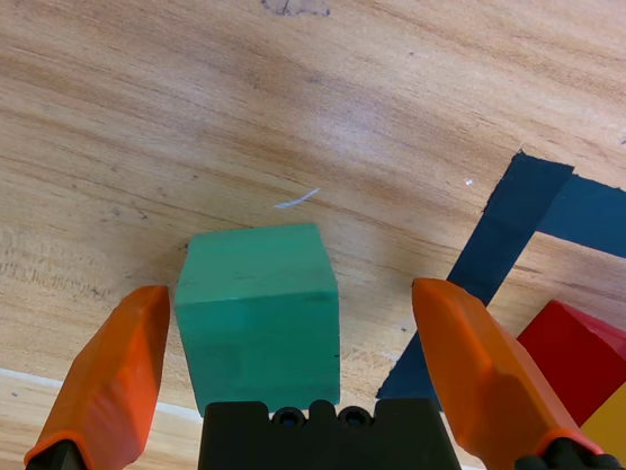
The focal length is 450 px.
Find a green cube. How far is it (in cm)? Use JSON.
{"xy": [259, 313], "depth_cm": 10.8}
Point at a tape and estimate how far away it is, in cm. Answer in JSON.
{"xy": [490, 248], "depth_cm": 14.7}
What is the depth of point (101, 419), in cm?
9.5
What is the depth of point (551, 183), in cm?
13.7
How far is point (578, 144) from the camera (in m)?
0.131
